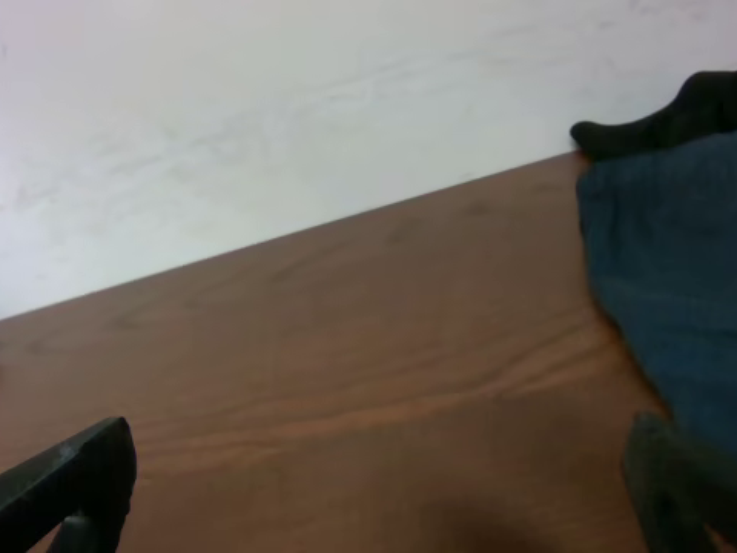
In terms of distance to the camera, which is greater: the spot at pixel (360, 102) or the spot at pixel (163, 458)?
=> spot at pixel (360, 102)
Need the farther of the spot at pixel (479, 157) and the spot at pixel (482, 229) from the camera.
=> spot at pixel (479, 157)
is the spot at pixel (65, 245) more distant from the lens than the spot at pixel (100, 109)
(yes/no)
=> yes
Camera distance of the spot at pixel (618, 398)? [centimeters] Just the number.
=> 28.3
